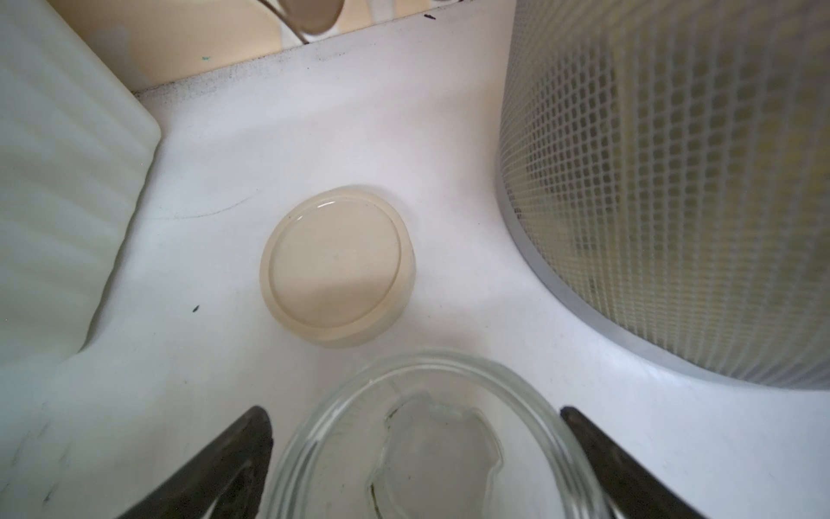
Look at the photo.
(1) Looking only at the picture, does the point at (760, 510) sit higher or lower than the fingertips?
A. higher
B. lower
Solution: B.
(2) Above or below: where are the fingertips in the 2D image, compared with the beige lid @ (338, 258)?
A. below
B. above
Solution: A.
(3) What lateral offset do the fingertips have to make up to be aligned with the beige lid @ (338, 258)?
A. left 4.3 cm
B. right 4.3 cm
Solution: A.
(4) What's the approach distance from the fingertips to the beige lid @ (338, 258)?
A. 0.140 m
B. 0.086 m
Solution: B.
